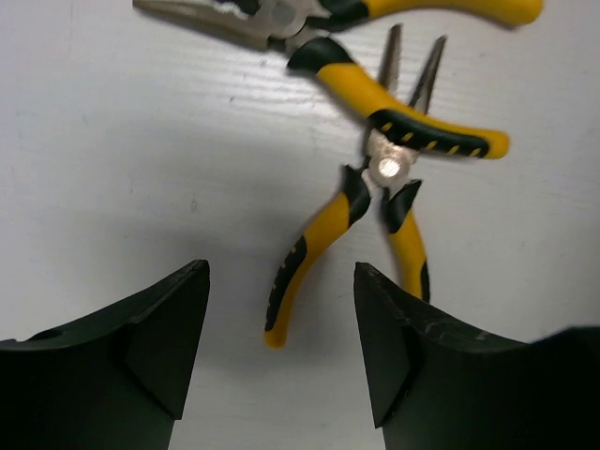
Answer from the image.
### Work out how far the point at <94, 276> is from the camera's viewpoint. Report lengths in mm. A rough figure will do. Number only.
183

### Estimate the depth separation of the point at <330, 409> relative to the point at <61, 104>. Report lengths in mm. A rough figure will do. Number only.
46

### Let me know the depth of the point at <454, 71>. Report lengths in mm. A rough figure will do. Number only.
164

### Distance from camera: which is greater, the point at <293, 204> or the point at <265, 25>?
point at <293, 204>

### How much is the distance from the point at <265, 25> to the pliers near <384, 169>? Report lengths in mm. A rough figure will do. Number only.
77

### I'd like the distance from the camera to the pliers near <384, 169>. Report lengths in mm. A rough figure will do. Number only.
164

